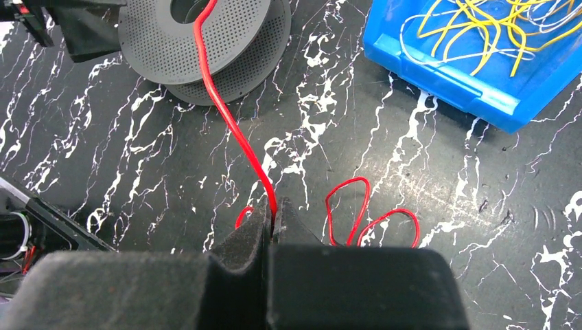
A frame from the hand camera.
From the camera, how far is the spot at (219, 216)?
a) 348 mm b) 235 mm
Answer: a)
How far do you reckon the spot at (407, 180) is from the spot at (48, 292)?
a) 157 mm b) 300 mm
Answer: b)
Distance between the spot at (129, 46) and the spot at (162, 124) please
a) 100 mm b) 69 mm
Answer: a)
